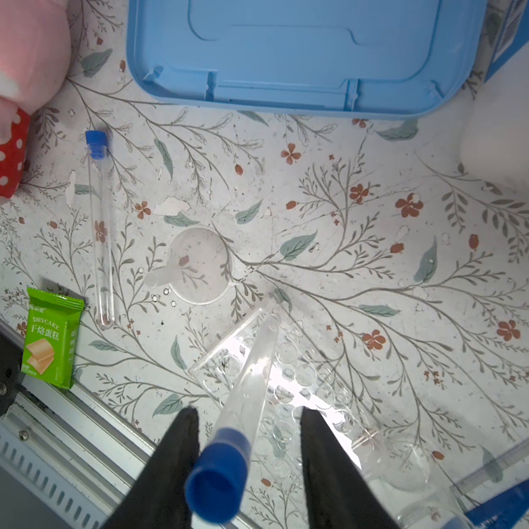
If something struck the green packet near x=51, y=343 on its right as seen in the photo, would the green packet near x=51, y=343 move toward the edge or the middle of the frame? the edge
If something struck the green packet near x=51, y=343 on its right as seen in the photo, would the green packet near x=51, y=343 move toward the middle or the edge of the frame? the edge
